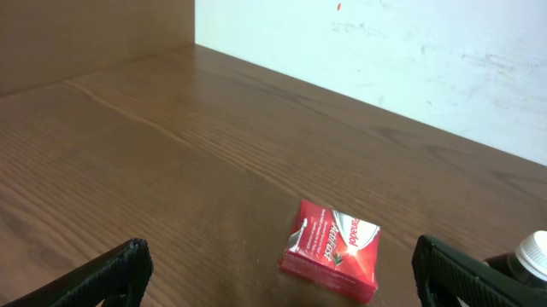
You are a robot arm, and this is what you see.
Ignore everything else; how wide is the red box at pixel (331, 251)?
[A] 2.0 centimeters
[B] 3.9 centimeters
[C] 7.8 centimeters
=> C
